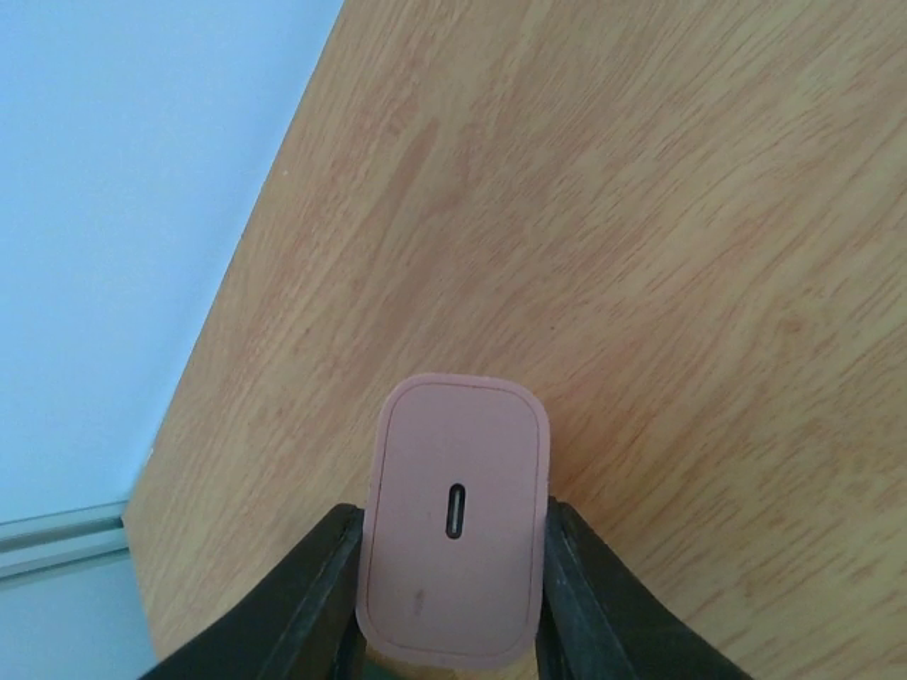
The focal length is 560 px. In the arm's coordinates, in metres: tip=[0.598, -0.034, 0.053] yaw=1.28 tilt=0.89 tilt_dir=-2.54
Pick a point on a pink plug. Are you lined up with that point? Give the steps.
Pink plug: at (457, 512)
Spot straight below the gripper: (452, 532)
Offset right in the image ≈ 0.008 m
Offset up in the image ≈ 0.007 m
Image right, in the arm's axes = (cos(yaw), sin(yaw)) = (cos(1.28), sin(1.28)) = (0.287, 0.958)
Image up, in the arm's axes = (-sin(yaw), cos(yaw)) = (-0.958, 0.287)
Move = offset right · image right + offset up · image up = 0.008 · (0.287, 0.958) + 0.007 · (-0.958, 0.287) = (-0.004, 0.010) m
New position = tip + move = (0.598, -0.034) + (-0.004, 0.010) = (0.594, -0.024) m
Length of the move = √((-0.004)² + 0.010²) = 0.011 m
Lined up (within 0.02 m)? 0.011 < 0.02, so yes
